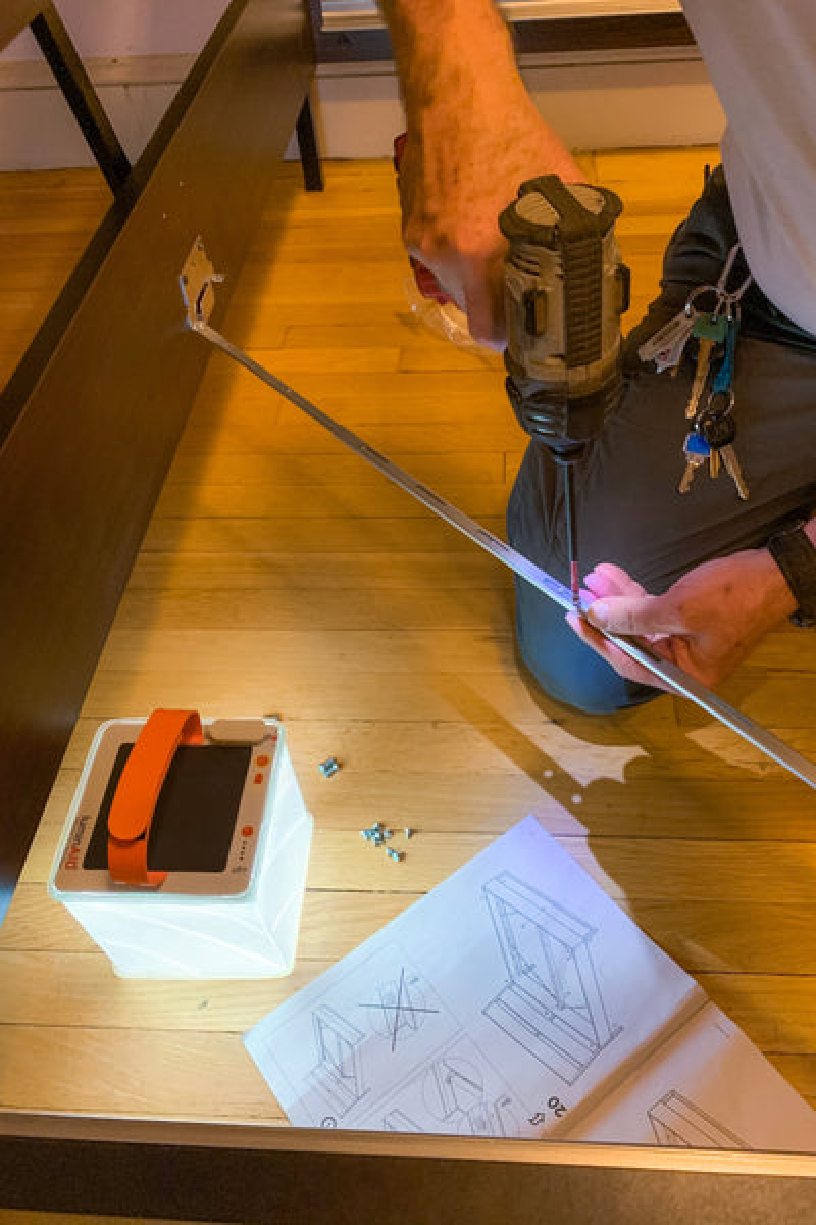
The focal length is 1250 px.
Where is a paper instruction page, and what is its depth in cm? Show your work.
Pixel: (478, 1005)
Edges: (266, 1079), (653, 944)
Size in the image = √((653 - 266)² + (1079 - 944)²) = 410 px
True size ≈ 28.4 cm
Distance from the camera = focal length × true size / size in the image = 1250 × 28.4 / 410 = 86.6 cm
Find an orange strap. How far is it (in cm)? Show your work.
Pixel: (145, 793)
Edges: (117, 883), (172, 711)
Size in the image = √((172 - 117)² + (883 - 711)²) = 181 px
True size ≈ 11.6 cm
Distance from the camera = focal length × true size / size in the image = 1250 × 11.6 / 181 = 80.1 cm
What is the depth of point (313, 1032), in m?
0.869
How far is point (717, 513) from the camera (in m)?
0.926
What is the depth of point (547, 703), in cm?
102.8
